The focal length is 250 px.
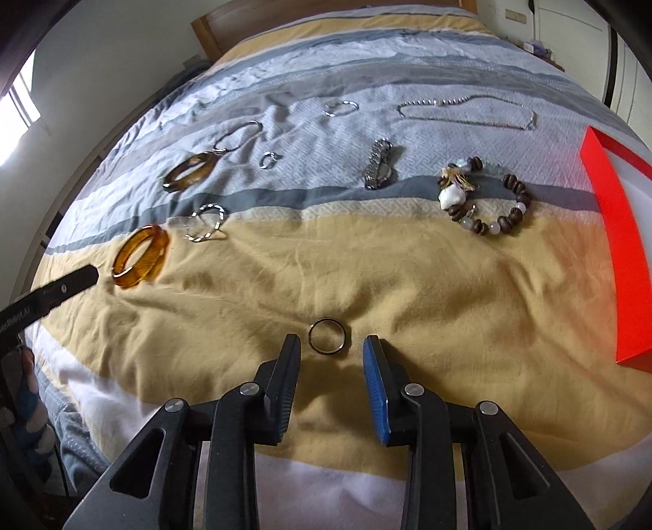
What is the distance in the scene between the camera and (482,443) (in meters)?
0.05

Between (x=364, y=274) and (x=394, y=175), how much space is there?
0.281 ft

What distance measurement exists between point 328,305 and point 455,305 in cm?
6.4

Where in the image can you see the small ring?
(327, 336)

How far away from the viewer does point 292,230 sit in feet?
0.53

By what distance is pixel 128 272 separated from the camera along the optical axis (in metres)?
0.18

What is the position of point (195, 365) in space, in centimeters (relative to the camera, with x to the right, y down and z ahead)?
(-7.9, 5.1, 12.4)

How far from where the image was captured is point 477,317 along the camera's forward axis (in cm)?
10.4

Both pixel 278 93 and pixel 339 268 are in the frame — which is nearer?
pixel 339 268

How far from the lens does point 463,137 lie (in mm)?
168

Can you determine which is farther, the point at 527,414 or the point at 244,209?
the point at 244,209

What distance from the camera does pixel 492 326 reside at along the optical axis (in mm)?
100

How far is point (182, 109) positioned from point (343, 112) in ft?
2.22

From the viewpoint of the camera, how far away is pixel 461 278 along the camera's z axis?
0.11 metres

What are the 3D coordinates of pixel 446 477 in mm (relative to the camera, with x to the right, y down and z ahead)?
(25, 44, 38)

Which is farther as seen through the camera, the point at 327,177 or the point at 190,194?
the point at 190,194

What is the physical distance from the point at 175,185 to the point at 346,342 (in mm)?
258

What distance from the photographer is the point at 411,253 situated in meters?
0.13
